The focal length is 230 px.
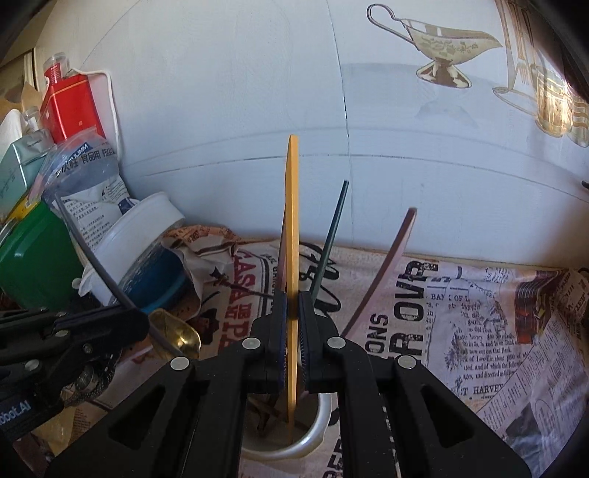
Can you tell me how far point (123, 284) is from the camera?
220mm

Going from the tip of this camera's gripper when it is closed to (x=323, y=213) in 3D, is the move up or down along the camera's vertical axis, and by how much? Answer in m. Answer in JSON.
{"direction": "up", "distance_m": 0.072}

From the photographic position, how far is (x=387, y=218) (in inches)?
9.62

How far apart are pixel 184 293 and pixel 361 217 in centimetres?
26.0

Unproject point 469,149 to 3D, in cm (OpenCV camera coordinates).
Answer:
(17.7, -9.1, 15.6)

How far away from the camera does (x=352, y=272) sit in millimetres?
294

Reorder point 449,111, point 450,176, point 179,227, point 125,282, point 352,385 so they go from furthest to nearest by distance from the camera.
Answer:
point 179,227 → point 125,282 → point 450,176 → point 449,111 → point 352,385

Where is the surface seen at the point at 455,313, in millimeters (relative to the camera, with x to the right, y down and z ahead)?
(216, 91, 225)

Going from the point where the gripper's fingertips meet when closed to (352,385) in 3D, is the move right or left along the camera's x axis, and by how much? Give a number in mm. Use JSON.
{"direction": "right", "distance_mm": 18}

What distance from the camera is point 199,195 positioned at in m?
0.32

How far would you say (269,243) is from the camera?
290mm

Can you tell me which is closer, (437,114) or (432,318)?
(437,114)

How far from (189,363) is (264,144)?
22.8 cm

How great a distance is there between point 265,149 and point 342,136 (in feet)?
0.28

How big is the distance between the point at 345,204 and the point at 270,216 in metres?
0.10

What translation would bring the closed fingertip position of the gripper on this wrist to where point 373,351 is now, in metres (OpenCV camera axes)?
(0.094, 0.086, 0.094)

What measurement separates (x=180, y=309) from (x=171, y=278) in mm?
46

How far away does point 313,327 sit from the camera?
8.7 centimetres

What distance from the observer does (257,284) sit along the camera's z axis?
0.33m

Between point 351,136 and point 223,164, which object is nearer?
point 351,136

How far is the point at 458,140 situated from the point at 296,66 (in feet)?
0.56

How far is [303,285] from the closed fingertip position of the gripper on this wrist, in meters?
0.19

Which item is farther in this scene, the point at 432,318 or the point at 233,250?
the point at 233,250

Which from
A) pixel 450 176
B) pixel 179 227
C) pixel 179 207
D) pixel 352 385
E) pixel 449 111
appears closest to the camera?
pixel 352 385

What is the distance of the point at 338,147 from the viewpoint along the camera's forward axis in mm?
212

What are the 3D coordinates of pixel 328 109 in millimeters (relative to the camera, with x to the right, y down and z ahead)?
(39, -127, 188)

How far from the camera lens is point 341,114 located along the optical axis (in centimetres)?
18.7
